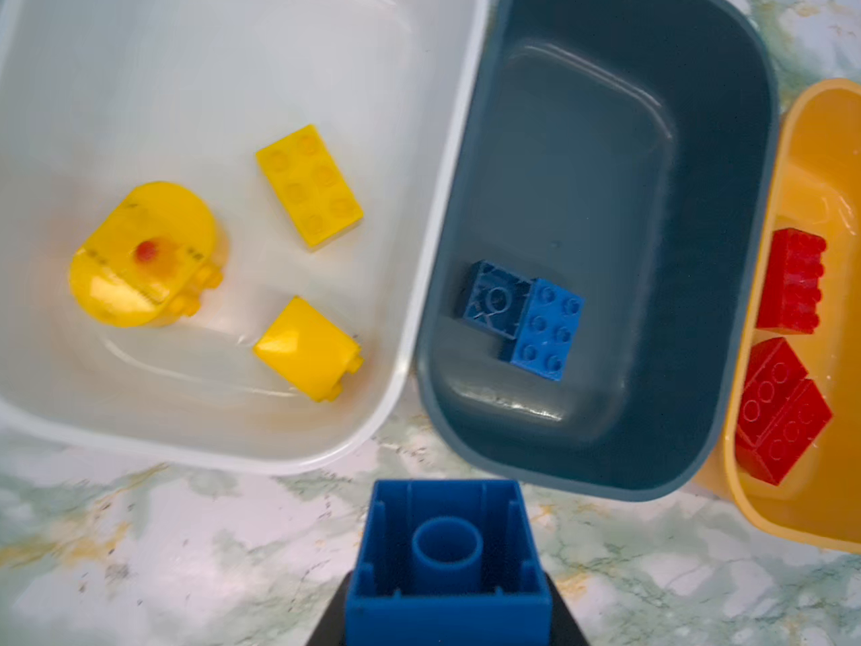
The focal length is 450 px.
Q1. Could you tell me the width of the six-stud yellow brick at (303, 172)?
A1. Best guess: 3.1 centimeters.

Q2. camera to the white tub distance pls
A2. It's 21.9 centimeters away.

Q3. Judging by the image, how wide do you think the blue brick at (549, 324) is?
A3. Around 3.2 centimeters across.

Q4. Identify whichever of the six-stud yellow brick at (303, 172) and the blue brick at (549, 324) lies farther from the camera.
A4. The blue brick is further.

